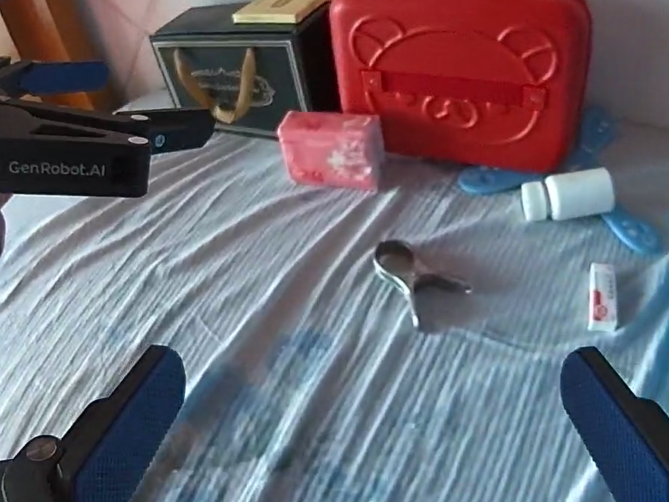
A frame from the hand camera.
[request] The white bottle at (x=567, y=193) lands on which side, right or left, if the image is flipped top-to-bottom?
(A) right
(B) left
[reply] A
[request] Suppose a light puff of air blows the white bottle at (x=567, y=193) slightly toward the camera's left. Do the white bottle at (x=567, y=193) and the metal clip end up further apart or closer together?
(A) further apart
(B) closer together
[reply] B
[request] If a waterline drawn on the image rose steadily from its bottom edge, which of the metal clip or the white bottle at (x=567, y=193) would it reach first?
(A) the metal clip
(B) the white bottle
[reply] A
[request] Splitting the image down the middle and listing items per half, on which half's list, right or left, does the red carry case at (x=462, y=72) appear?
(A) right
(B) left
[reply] A
